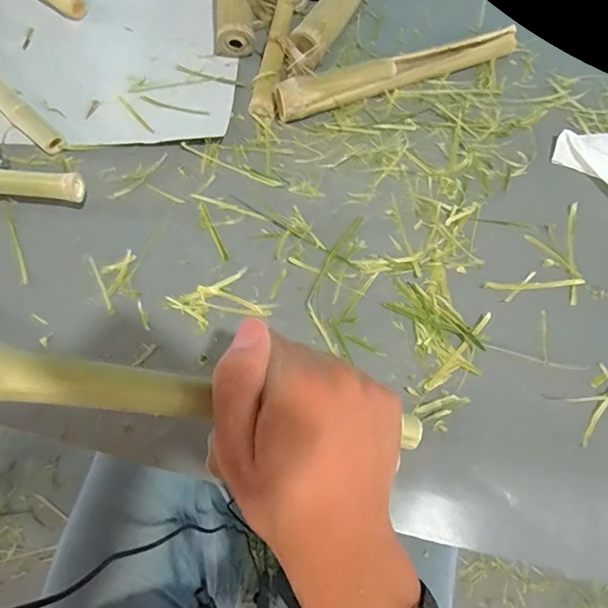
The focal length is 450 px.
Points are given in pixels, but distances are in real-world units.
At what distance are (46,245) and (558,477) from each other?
39.8 centimetres

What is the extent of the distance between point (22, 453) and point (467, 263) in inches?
42.84

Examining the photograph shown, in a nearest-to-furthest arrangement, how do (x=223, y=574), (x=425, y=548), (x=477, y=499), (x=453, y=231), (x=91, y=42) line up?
1. (x=477, y=499)
2. (x=453, y=231)
3. (x=91, y=42)
4. (x=425, y=548)
5. (x=223, y=574)

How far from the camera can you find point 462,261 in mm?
353

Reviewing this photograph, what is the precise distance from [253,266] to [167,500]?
1.230ft

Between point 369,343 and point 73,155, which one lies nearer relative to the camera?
point 369,343

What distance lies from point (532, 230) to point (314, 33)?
27.0 cm

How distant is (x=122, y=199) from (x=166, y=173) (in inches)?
1.71

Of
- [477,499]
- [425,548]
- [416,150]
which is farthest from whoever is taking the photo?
[425,548]

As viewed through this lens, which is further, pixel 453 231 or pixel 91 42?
pixel 91 42

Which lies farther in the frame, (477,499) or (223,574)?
(223,574)

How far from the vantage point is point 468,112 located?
425mm

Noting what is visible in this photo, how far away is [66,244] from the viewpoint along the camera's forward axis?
0.349m

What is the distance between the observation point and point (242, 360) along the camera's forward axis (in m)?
0.206

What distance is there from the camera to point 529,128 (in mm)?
420

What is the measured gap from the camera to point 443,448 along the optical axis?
0.928 feet

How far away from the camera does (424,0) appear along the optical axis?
0.519 metres

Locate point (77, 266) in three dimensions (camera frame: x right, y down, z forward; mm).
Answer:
(-170, -28, 336)

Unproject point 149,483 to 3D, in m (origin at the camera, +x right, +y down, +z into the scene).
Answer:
(-0.192, 0.223, 0.556)

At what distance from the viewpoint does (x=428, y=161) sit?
398 mm

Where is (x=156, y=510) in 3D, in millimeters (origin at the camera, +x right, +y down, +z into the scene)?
(-181, 255, 552)

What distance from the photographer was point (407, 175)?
0.392 m

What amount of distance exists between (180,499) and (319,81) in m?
0.511
